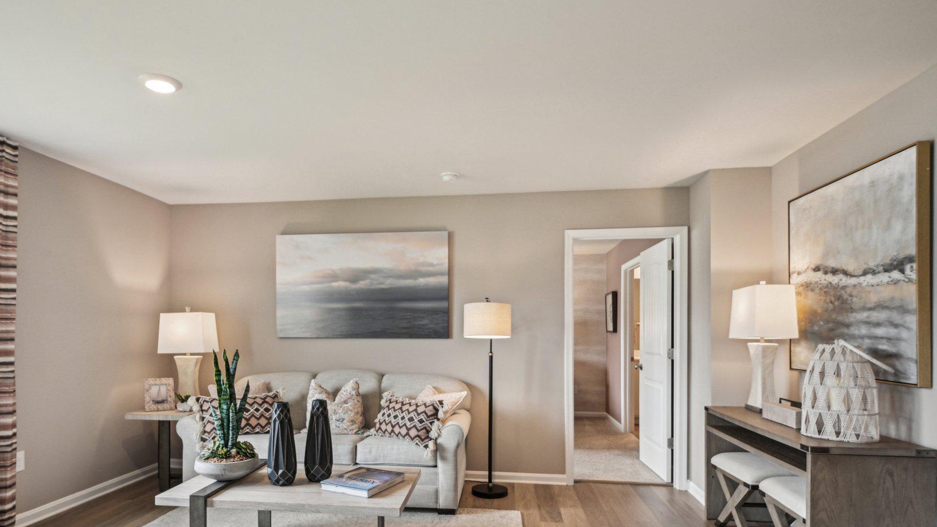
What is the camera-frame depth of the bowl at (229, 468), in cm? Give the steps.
Edges: (194, 465), (264, 462)
Real span across the line of sight ≈ 39.8 cm
Span in the image = sqrt((264 - 194)^2 + (465 - 462)^2) = 70 px
Focal length ≈ 520 px
Distance from the camera = focal length * real span / span in the image = 520 * 39.8 / 70 = 295.7 cm
